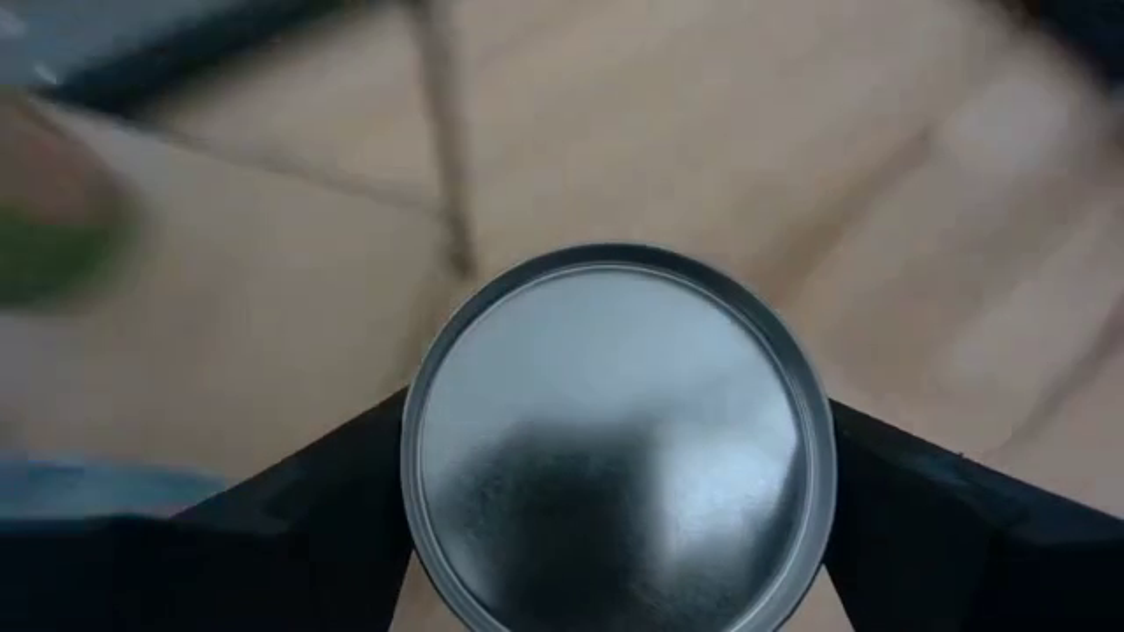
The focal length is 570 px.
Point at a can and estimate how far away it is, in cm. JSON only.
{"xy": [619, 439], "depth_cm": 9.1}
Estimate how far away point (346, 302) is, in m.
0.205
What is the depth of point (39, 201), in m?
0.183
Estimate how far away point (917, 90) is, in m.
0.313
